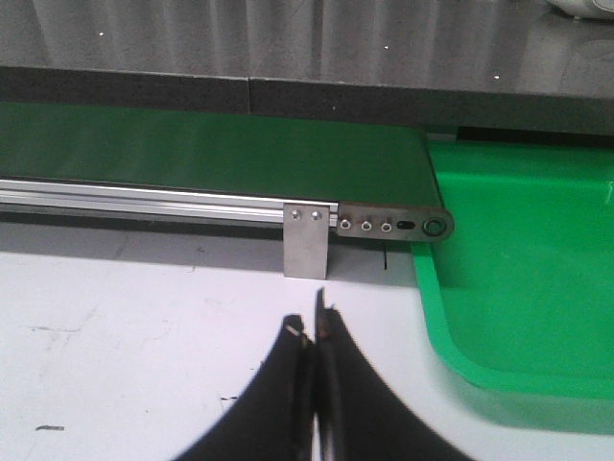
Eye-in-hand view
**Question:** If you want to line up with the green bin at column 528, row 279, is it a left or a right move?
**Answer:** Right

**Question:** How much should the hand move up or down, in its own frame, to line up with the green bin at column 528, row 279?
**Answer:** Down: 10.5 centimeters

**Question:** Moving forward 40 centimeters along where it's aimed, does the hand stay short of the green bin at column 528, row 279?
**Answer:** No

